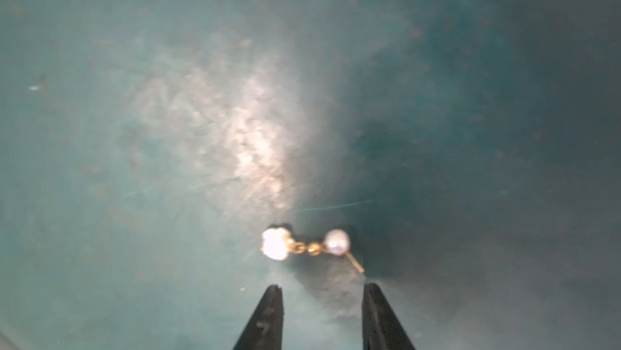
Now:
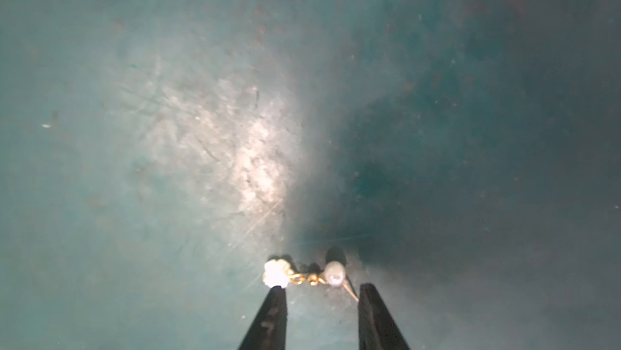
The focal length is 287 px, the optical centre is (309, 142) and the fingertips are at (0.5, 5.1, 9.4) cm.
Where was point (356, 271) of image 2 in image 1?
[360, 242]
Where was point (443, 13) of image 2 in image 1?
out of view
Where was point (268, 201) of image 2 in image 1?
[265, 165]
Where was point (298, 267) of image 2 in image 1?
[298, 236]
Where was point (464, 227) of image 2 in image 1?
[477, 192]
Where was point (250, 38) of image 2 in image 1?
out of view
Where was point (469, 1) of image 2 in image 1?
out of view
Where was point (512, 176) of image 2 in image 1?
[531, 133]
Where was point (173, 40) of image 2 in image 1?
out of view
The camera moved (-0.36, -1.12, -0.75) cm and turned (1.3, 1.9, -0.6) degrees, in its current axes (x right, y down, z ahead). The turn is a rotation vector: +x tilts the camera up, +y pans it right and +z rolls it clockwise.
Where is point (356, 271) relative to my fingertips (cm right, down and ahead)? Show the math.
In image 1: (360, 242)
Lens distortion: small, but non-square pixels can throw off triangulation
Depth ~ 11.4 cm
Right of the camera ~ 1.9 cm
Down from the camera ~ 4.8 cm
From the fingertips = (right, down, depth) - fingertips = (1.9, 4.8, 11.4) - (0.5, 5.1, 9.4) = (1.4, -0.3, 2.0) cm
Between the fingers? no
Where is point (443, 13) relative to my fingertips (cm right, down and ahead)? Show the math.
In image 1: out of view, so can't triangulate
Depth ~ 9.3 cm
Right of the camera ~ 4.4 cm
Down from the camera ~ -3.9 cm
From the fingertips = (right, down, depth) - fingertips = (4.4, -3.9, 9.3) - (0.5, 5.1, 9.4) = (3.9, -9.0, -0.1) cm
Between the fingers? no
